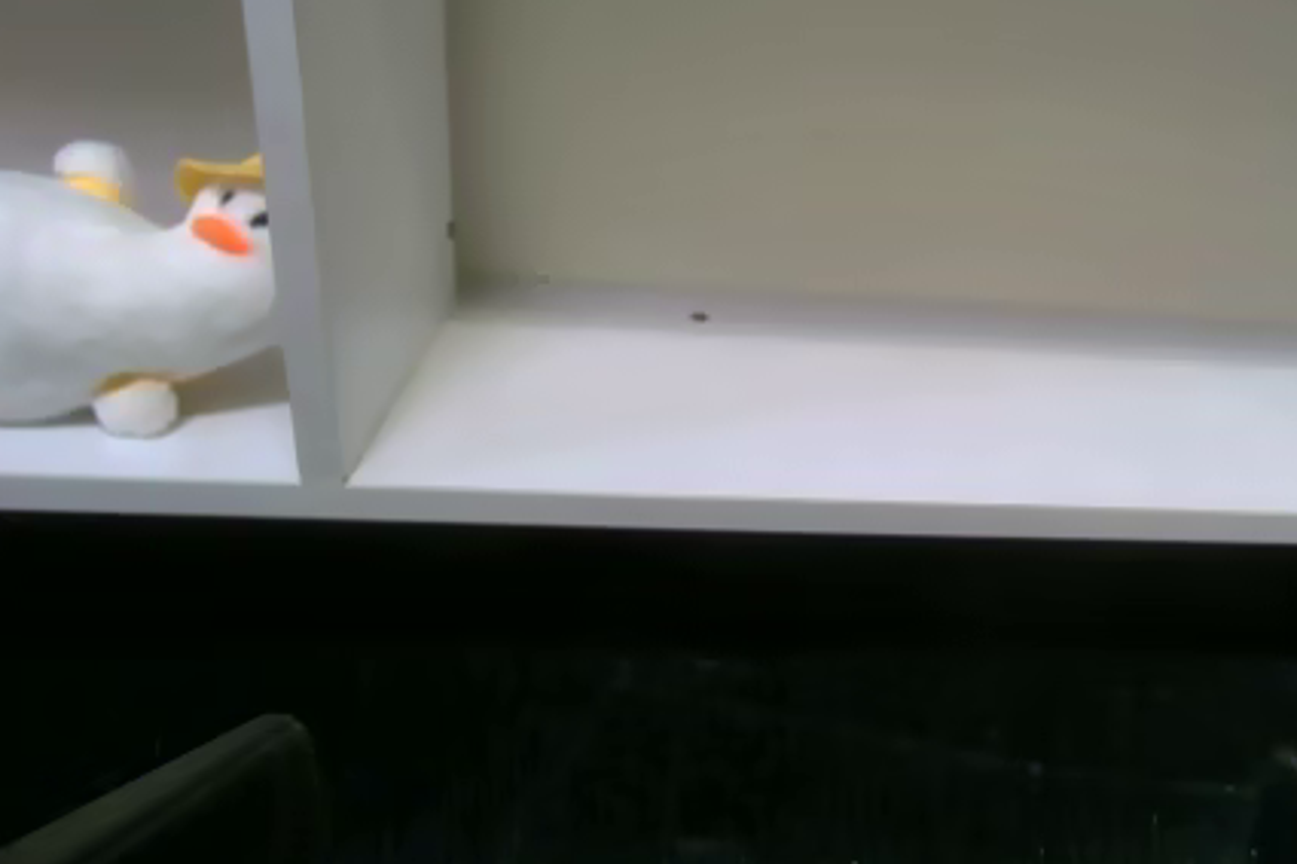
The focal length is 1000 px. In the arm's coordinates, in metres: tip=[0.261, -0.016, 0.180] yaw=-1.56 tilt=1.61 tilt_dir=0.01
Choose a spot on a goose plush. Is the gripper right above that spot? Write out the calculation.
Goose plush: pixel (65, 306)
Going straight down, the gripper lands: below the picture
Gap right in the picture: about -0.214 m
Gap up in the picture: about 0.196 m
Picture right, in the arm's axes = (cos(yaw), sin(yaw)) = (cos(-1.56), sin(-1.56)) = (0.011, -1.000)
Picture up, in the arm's axes = (-sin(yaw), cos(yaw)) = (1.000, 0.011)
Move = gap right * picture right + gap up * picture up = -0.214 * (0.011, -1.000) + 0.196 * (1.000, 0.011) = (0.194, 0.216) m
Goal = tip + move = (0.261, -0.016) + (0.194, 0.216) = (0.455, 0.200) m
Length of the move = sqrt(0.194^2 + 0.216^2) = 0.290 m
Lined up (within 0.02 m)? 0.290 >= 0.02, so no
